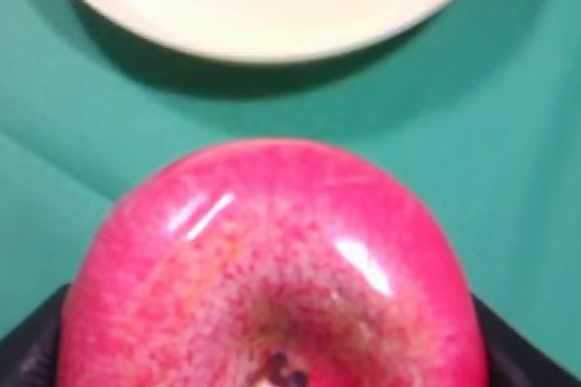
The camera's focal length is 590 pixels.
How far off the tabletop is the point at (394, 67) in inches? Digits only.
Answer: 0.0
